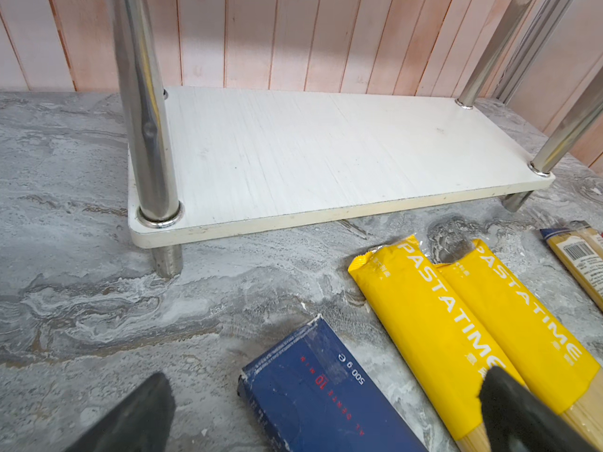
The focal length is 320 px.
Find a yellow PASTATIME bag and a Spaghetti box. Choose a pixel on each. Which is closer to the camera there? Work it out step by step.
Yellow PASTATIME bag: at (446, 345), depth ≈ 26.0 cm
Spaghetti box: at (330, 422), depth ≈ 19.1 cm
Compare the depths: 19.1 < 26.0
Closer: Spaghetti box
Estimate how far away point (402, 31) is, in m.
0.605
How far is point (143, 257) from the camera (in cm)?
27.6
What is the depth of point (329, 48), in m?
0.563
